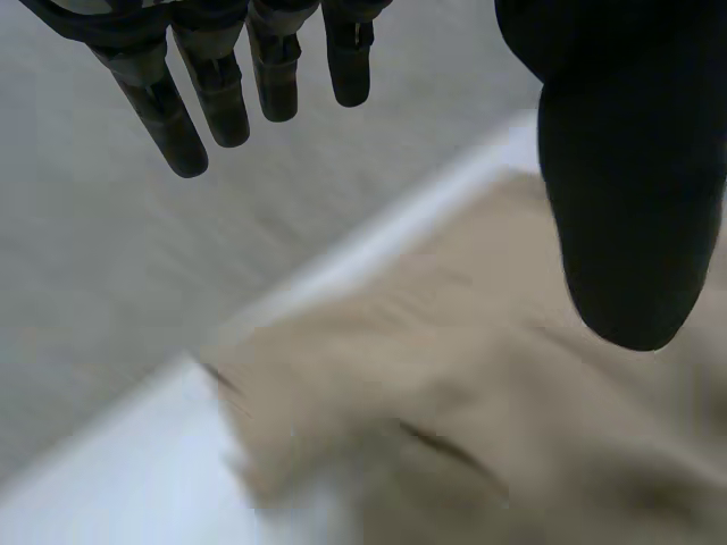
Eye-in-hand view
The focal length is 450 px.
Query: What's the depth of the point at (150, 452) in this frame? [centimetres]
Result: 45.6 centimetres
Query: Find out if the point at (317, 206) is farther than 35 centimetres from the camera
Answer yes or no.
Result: yes
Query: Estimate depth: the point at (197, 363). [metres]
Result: 0.640 metres
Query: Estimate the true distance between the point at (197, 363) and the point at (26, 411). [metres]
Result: 0.204 metres
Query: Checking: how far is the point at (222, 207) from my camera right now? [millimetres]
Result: 639 millimetres
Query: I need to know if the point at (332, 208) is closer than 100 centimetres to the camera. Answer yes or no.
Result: yes
